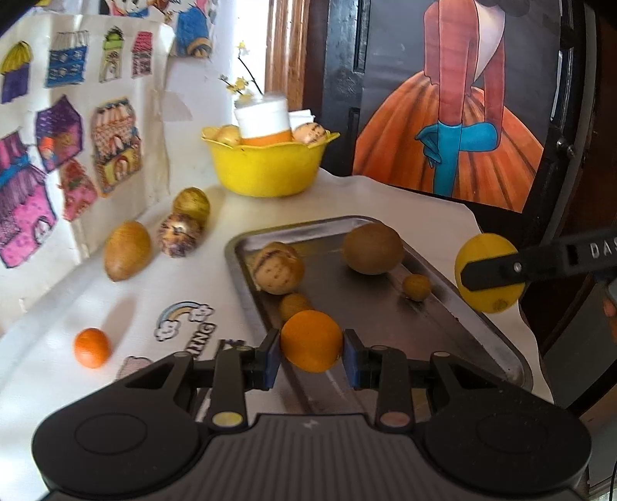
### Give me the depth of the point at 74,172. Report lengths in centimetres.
19.5 cm

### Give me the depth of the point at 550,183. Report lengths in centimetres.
66.6 cm

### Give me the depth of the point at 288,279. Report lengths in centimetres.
24.7 cm

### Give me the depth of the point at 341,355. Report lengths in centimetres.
14.3 cm

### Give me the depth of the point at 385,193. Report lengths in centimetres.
49.4 cm

